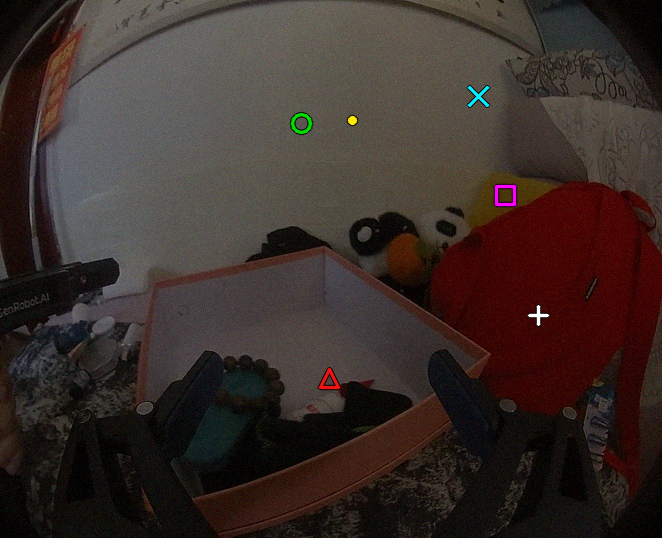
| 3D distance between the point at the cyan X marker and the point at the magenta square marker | 12.0 inches |
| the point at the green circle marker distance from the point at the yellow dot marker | 4.9 inches |
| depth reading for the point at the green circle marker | 21.2 inches |
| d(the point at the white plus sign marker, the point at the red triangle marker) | 11.5 inches |
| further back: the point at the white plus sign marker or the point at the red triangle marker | The point at the red triangle marker |
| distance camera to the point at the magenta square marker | 19.6 inches |
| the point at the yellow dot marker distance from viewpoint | 21.1 inches |
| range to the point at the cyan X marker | 19.3 inches |
